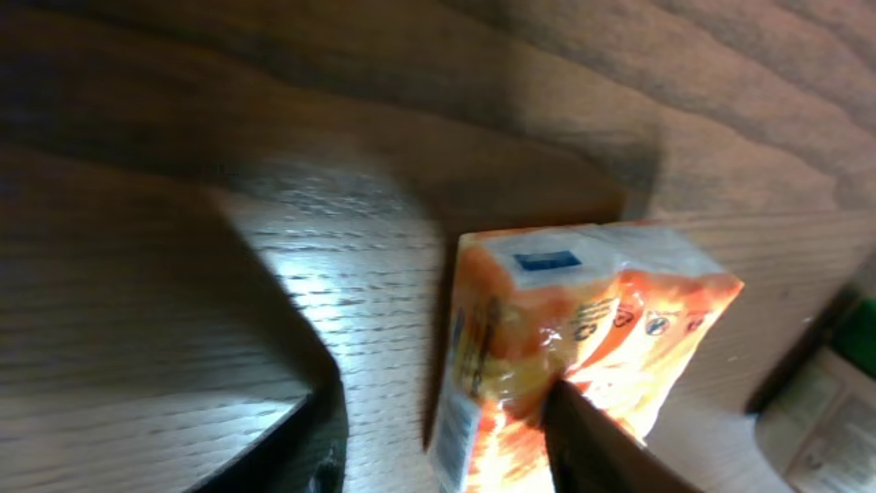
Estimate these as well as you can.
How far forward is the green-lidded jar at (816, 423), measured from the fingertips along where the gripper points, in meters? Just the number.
0.065
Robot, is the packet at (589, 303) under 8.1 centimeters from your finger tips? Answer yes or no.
yes
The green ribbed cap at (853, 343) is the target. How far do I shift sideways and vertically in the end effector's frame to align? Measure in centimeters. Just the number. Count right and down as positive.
+17.4, +4.5
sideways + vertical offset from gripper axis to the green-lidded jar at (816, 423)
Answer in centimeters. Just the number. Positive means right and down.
+16.1, +7.8
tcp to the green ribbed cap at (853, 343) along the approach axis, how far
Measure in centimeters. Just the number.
7.8
